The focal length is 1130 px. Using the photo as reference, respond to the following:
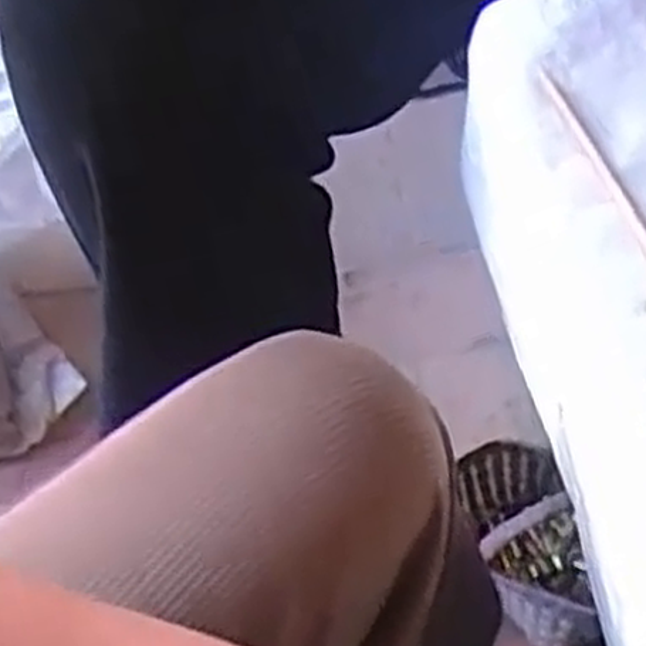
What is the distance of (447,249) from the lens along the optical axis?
3.468 ft

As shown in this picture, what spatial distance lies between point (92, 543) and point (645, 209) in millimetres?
277

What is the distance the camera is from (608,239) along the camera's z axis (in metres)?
0.483

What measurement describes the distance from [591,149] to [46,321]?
620 mm

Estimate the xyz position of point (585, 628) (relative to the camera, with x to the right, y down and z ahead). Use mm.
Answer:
(178, 207, 749)

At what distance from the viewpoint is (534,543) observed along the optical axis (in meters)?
0.829

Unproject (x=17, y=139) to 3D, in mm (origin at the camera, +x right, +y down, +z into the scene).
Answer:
(-235, -142, 907)

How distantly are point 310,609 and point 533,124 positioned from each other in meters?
0.266

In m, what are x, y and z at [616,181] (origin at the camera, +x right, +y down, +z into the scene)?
(0.134, -0.065, 0.506)

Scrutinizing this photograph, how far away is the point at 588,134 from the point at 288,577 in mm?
270

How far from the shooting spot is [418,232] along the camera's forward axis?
3.419 ft

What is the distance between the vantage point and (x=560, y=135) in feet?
1.725

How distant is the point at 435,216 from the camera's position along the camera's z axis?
40.93 inches

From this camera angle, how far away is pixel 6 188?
940 millimetres

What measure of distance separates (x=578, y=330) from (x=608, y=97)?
13.5 centimetres

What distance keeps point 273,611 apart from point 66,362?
0.632 metres

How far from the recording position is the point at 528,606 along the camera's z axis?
2.492 ft

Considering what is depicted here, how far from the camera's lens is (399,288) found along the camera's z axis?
3.344ft
